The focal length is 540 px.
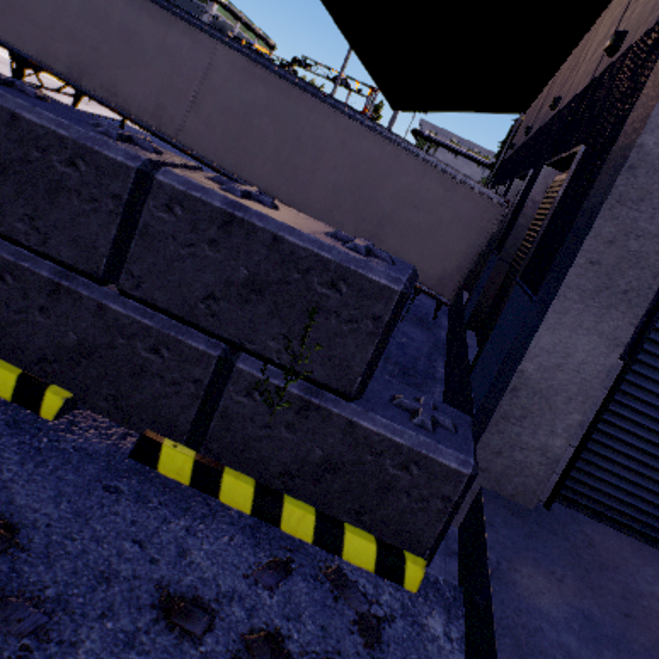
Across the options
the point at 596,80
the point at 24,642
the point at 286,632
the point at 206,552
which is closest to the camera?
the point at 24,642

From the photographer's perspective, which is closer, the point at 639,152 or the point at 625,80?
the point at 639,152

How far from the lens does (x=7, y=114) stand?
403cm

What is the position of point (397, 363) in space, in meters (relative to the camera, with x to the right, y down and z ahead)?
(1.45, 0.67, 11.05)

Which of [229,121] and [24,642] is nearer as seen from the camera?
[24,642]

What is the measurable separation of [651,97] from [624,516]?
372 cm

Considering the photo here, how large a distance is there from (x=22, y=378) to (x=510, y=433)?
373 centimetres

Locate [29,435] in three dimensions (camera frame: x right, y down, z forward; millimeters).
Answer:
(-1913, 673, 3898)

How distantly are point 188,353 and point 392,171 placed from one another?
30.7 feet

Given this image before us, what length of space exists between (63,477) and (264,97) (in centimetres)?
1092

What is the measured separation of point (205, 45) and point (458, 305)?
28.7 ft

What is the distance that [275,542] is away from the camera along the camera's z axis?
377 centimetres

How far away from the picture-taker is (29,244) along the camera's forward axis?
166 inches

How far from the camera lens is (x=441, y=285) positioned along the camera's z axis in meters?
12.6

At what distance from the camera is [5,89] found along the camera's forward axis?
166 inches

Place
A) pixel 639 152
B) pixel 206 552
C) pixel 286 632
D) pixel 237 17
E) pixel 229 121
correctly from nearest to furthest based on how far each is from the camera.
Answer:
pixel 286 632 → pixel 206 552 → pixel 639 152 → pixel 229 121 → pixel 237 17

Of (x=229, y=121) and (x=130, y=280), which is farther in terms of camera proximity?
(x=229, y=121)

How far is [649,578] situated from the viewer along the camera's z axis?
4.32 metres

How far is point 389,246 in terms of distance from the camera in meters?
12.7

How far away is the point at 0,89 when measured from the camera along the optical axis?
413 centimetres

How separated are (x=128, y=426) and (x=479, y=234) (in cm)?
969

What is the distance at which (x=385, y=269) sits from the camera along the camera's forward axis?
12.3ft

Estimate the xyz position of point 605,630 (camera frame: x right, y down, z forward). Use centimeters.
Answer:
(184, 199, 349)
